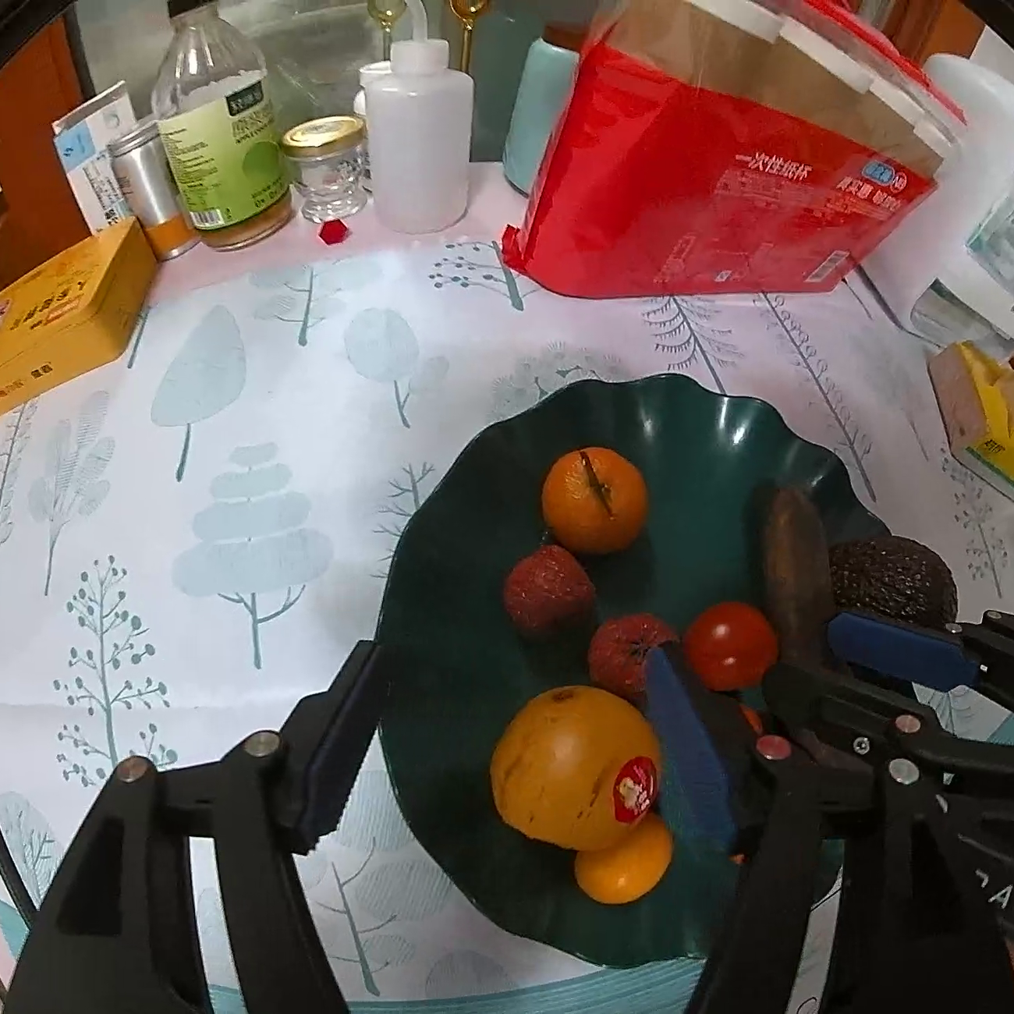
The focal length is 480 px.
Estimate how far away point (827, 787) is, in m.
0.063
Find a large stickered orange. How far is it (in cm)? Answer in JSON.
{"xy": [594, 501], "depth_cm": 16.2}
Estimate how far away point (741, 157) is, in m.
0.143
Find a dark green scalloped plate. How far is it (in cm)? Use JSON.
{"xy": [711, 455], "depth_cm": 20.0}
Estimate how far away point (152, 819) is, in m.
0.052
